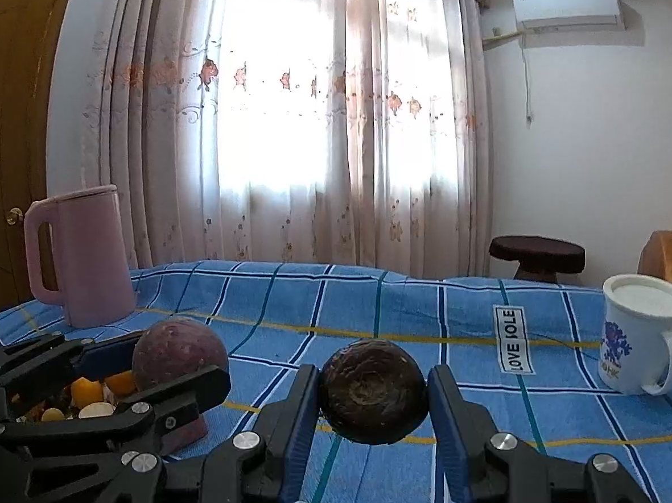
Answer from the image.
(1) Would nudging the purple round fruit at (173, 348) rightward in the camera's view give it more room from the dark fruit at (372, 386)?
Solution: no
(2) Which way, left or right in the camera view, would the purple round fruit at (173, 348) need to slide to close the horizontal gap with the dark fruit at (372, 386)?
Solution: right
